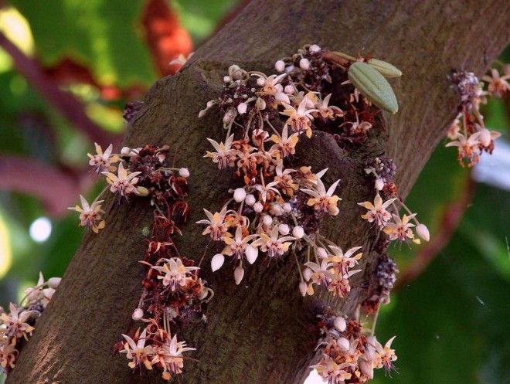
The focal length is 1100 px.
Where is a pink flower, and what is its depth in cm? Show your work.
Pixel: (90, 214)
Opposite edges: (79, 195), (101, 229)
Size in pixels = √((101 − 79)² + (229 − 195)²) = 40 px
Actual size ≈ 1.3 cm
Depth = focal length × actual size / size in pixels = 1100 × 1.3 / 40 = 35.8 cm
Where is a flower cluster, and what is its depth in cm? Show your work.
Pixel: (272, 172)
Opposite edges: (300, 49), (300, 290)
Size in pixels = 290 − 49 = 241 px
Actual size ≈ 7.5 cm
Depth = focal length × actual size / size in pixels = 1100 × 7.5 / 241 = 34.2 cm
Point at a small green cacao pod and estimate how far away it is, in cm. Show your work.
Pixel: (373, 86)
Opposite edges: (351, 64), (397, 110)
Size in pixels = √((397 − 351)² + (110 − 64)²) = 65 px
Actual size ≈ 2.1 cm
Depth = focal length × actual size / size in pixels = 1100 × 2.1 / 65 = 35.5 cm
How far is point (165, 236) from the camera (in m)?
0.34
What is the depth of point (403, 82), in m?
0.38
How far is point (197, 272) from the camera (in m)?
0.33
